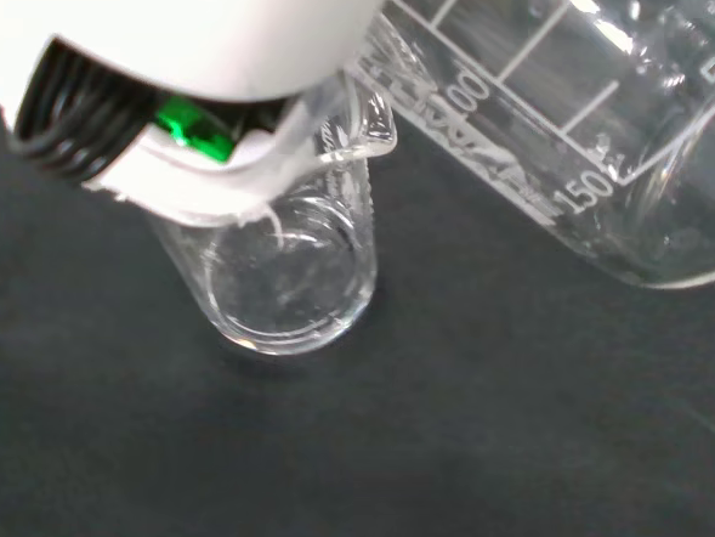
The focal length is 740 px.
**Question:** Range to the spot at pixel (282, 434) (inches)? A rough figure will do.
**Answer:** 9in.

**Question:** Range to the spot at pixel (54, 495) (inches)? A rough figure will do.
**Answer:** 9in.

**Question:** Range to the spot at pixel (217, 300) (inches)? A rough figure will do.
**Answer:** 10in.

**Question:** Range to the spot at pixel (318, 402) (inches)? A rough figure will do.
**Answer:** 10in.

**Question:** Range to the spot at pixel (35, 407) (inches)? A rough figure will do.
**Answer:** 10in.

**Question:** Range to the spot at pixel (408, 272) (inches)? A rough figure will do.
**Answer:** 10in.

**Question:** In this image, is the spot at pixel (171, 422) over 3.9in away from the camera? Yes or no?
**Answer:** Yes.

